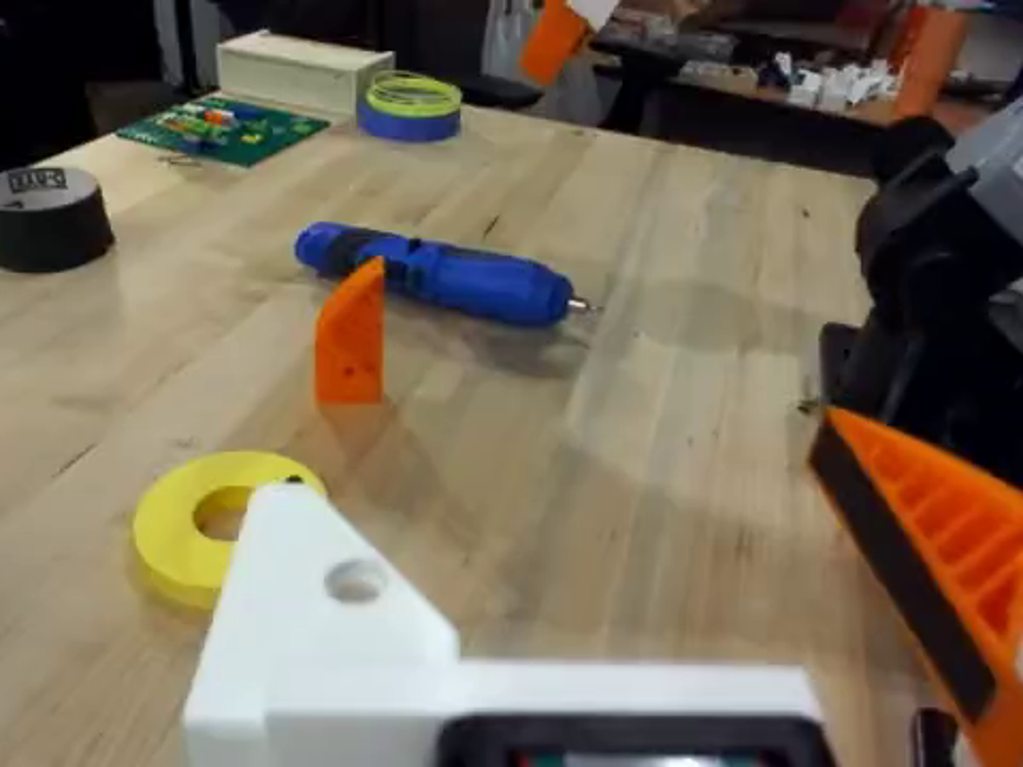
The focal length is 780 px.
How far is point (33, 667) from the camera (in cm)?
31.0
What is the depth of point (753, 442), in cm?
46.8
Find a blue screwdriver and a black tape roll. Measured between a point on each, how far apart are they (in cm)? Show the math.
Blue screwdriver: pixel (495, 286), depth ~ 52.9 cm
Black tape roll: pixel (41, 203), depth ~ 55.4 cm
Gap across the image ~ 32.9 cm
Depth gap = 55.4 - 52.9 = 2.5 cm
Total distance = sqrt(gap across the image**2 + depth gap**2) = sqrt(32.9**2 + 2.5**2) = 33.0 cm
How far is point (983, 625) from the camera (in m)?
0.143
